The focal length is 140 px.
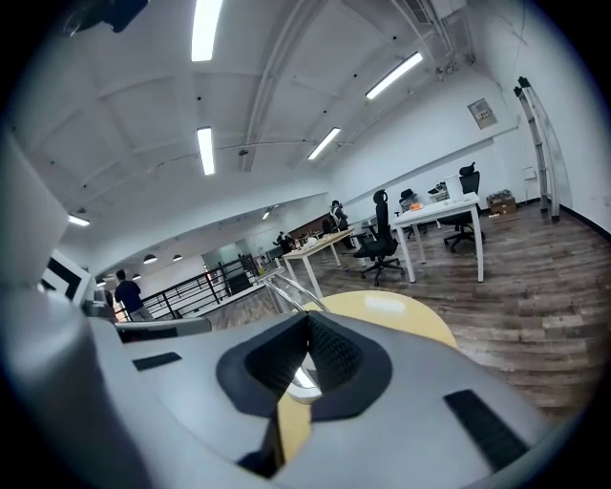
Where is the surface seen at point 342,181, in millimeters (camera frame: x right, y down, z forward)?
(1293, -2136, 5030)

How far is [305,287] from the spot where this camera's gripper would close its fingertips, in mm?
2815

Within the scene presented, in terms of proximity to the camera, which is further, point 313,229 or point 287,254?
point 313,229

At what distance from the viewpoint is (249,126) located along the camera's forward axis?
97.23 inches

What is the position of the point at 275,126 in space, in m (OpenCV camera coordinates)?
(-0.759, -2.711, 2.890)

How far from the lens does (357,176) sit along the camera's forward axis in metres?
4.447

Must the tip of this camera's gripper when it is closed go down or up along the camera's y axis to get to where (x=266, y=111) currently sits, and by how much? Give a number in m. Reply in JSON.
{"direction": "up", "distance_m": 2.619}

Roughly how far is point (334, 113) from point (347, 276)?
3840 millimetres

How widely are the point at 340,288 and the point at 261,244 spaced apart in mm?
4443

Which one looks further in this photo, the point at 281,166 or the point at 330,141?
the point at 281,166

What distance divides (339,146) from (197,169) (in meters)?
4.175

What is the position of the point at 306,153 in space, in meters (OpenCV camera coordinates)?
(-0.008, -2.853, 4.338)

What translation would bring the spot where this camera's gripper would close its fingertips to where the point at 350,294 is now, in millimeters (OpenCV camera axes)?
(185, 171, 448)

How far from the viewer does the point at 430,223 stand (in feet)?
10.419

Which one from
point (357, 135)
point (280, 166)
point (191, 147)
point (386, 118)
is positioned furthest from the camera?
point (280, 166)

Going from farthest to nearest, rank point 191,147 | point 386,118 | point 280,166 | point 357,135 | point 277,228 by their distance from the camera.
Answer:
point 277,228 > point 280,166 > point 357,135 > point 386,118 > point 191,147

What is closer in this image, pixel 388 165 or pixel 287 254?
pixel 287 254

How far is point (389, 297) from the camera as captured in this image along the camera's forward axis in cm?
42.5

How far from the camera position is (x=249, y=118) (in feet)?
8.007

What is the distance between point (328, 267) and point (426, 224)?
2.910m

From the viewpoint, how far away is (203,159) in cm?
205.9

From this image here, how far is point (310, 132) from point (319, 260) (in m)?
3.805

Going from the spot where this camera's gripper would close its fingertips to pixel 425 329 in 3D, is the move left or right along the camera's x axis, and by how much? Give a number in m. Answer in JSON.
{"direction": "right", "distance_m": 0.274}

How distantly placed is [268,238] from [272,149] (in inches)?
137.60

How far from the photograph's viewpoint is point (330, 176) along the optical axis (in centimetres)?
536.9

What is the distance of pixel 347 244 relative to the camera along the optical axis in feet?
14.598

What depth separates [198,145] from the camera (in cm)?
248.2
